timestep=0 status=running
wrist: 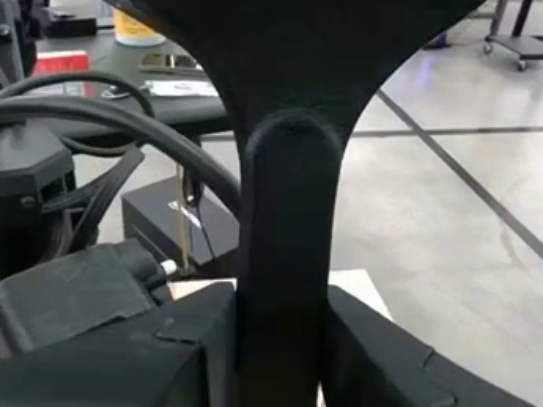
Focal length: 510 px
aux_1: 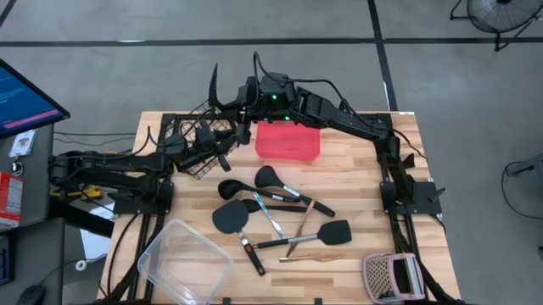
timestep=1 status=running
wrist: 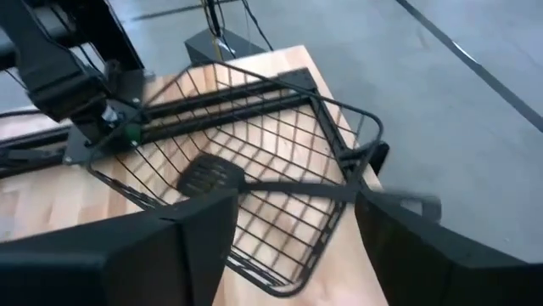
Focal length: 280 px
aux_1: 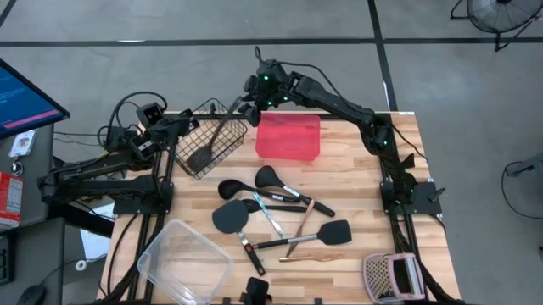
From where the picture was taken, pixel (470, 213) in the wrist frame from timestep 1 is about 123 centimeters away.
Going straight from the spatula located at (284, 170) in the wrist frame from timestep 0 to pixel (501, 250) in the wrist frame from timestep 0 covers 243 centimeters.
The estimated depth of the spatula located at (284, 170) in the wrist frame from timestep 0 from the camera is 9 centimeters.
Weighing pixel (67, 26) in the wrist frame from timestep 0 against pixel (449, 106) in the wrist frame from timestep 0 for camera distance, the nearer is pixel (67, 26) in the wrist frame from timestep 0.
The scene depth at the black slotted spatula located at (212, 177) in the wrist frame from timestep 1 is 42 centimeters.
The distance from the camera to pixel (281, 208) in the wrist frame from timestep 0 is 9 centimeters.
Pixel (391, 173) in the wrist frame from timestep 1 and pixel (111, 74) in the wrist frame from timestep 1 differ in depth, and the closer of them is pixel (111, 74) in the wrist frame from timestep 1.
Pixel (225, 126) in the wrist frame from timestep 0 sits 85 centimeters from the camera.
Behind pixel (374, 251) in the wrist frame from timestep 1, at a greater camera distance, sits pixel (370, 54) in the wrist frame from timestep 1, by 184 centimeters.
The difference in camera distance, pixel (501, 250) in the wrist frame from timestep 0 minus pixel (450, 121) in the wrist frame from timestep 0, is -110 centimeters.
